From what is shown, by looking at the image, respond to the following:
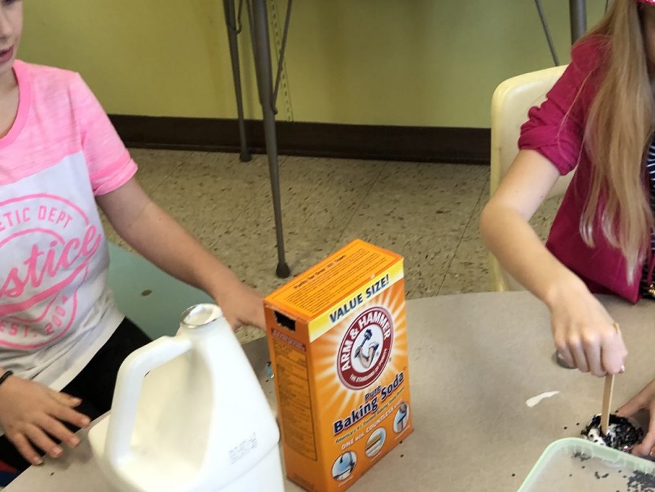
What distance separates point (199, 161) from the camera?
2909 mm

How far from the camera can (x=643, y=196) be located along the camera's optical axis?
3.36ft

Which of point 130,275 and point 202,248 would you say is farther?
point 130,275

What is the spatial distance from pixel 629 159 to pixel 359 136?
184 centimetres

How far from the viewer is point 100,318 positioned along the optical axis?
1157mm

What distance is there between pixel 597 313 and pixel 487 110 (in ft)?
6.26

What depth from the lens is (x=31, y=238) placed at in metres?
1.04

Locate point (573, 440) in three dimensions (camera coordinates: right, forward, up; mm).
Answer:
(187, 648, -148)

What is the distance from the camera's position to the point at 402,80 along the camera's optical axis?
264cm

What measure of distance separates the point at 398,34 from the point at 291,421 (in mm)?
2024

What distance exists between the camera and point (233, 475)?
564mm

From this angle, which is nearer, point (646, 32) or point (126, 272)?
point (646, 32)

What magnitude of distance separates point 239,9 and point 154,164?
63 cm

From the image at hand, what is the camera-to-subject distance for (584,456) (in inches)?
25.5

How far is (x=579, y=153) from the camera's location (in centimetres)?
103

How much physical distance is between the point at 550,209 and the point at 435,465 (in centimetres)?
176

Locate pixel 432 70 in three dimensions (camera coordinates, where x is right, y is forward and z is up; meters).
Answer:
(0.32, 2.58, 0.53)

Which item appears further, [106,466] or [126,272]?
[126,272]

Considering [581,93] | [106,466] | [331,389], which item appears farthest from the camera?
[581,93]

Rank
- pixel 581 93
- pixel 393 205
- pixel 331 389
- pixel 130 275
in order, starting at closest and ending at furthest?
pixel 331 389 < pixel 581 93 < pixel 130 275 < pixel 393 205

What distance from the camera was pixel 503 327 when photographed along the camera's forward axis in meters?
0.89

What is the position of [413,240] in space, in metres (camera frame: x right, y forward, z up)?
(0.23, 2.32, 0.02)

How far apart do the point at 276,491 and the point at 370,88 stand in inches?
86.3
